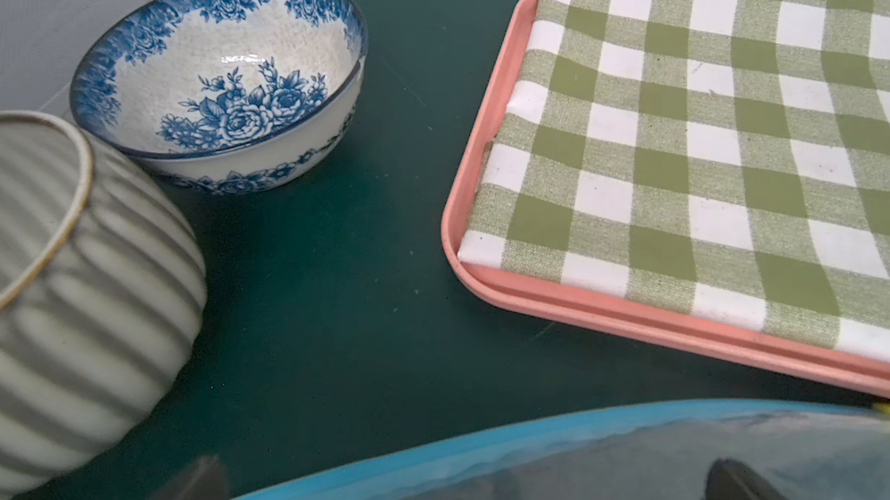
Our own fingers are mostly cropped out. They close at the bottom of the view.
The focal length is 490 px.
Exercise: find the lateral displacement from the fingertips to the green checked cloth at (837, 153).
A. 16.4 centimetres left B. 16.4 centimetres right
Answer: B.
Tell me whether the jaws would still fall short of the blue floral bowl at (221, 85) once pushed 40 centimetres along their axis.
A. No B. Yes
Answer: A.
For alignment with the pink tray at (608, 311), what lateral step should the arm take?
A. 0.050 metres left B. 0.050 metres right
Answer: B.
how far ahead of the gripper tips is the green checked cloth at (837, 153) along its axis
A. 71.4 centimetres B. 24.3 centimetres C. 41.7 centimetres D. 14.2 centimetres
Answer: D.
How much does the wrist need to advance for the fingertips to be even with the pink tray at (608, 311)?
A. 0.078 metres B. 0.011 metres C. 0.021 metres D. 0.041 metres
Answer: A.
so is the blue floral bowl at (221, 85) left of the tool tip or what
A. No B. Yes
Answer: B.
